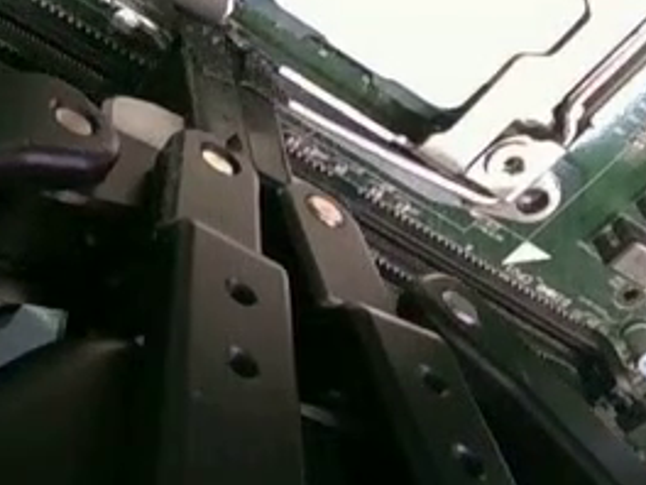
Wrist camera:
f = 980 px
the spot at pixel (226, 150) z-depth: 12.2 cm
distance between the spot at pixel (639, 184) and the spot at pixel (311, 363): 9.6 cm
the spot at pixel (250, 464)–the spot at pixel (226, 150) distance: 5.5 cm
distance the spot at pixel (554, 241) to the spot at pixel (211, 150): 8.6 cm
farther item, the spot at pixel (250, 464) vs the spot at pixel (311, 363): the spot at pixel (311, 363)
distance camera to the spot at pixel (211, 150): 12.1 cm
